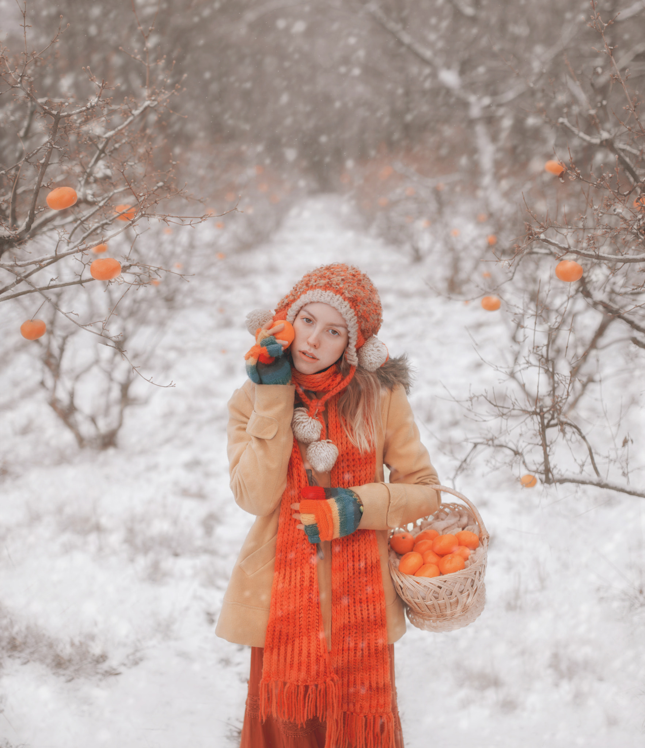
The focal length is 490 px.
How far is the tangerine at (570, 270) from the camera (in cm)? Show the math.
Endpoints: (554, 270), (583, 270)
True span ≈ 10.4 cm
Span in pixels = 583 - 554 = 29 px
Depth = focal length · true span / span in pixels = 490 · 10.4 / 29 = 175.7 cm
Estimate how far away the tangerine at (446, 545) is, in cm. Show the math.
Endpoints: (431, 544), (458, 544)
True span ≈ 8.8 cm
Span in pixels = 458 - 431 = 27 px
Depth = focal length · true span / span in pixels = 490 · 8.8 / 27 = 159.7 cm
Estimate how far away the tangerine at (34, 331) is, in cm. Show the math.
Endpoints: (20, 329), (46, 329)
True span ≈ 8.6 cm
Span in pixels = 46 - 20 = 26 px
Depth = focal length · true span / span in pixels = 490 · 8.6 / 26 = 162.1 cm
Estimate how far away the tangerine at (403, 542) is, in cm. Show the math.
Endpoints: (390, 543), (414, 543)
True span ≈ 8.4 cm
Span in pixels = 414 - 390 = 24 px
Depth = focal length · true span / span in pixels = 490 · 8.4 / 24 = 171.5 cm
